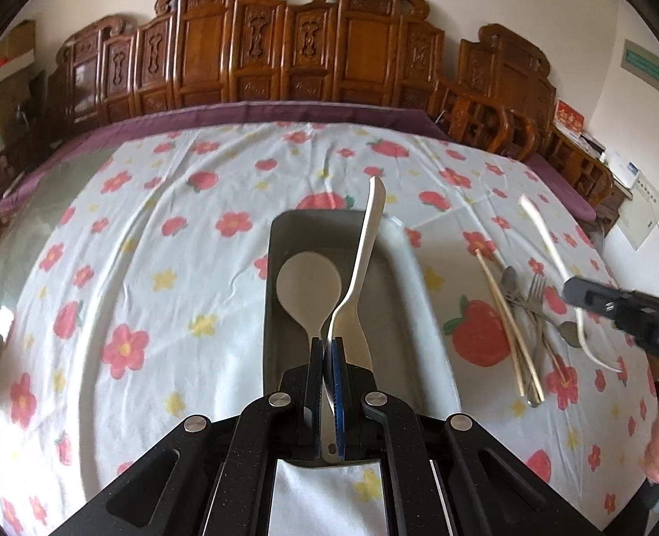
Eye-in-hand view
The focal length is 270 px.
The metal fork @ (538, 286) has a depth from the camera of 30 cm.
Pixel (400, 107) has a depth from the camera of 105 cm.
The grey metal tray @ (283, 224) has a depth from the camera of 24 cm.
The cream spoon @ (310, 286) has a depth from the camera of 23 cm.
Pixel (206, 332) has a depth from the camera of 22 cm.
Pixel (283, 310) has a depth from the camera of 23 cm.
